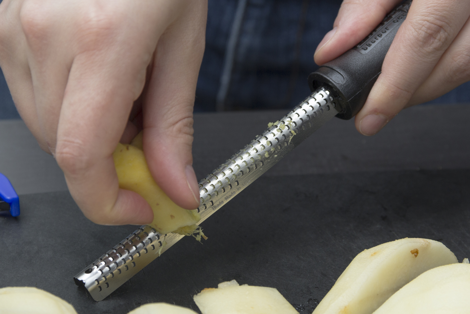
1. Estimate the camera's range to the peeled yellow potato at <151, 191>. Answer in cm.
Depth: 30.2 cm.
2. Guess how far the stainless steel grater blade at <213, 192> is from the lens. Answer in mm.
It's roughly 330 mm from the lens.
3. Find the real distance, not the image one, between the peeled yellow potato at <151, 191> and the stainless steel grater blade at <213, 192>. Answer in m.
Roughly 0.039 m in a straight line.
